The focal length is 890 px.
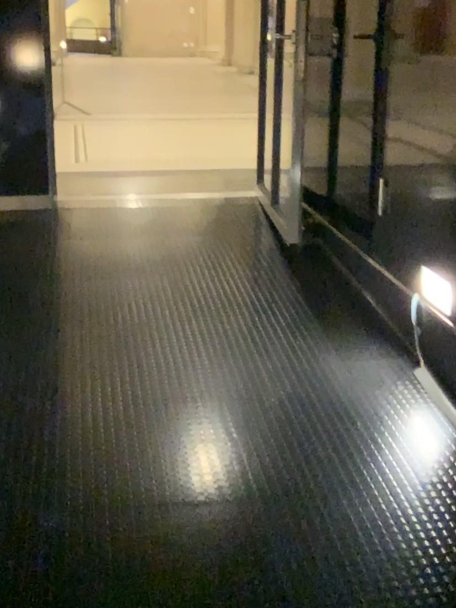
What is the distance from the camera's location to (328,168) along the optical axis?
430 centimetres

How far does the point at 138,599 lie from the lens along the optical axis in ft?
7.22

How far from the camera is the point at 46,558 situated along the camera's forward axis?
7.65 ft

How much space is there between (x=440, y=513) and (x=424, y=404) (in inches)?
24.9

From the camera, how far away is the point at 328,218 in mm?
4332

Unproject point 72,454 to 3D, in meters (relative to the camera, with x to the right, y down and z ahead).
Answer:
(-0.48, 0.47, 2.79)

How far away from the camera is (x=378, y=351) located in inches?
142

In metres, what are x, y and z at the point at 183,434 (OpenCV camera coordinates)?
(-0.14, 0.42, 2.92)

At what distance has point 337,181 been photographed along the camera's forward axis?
14.1 feet

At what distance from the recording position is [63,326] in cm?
372

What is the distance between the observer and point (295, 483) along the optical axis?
268 centimetres

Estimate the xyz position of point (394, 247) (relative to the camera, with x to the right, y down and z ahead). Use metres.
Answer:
(0.72, -0.24, 3.84)

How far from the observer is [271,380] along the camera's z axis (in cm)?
330

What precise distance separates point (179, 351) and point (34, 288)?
3.22 ft
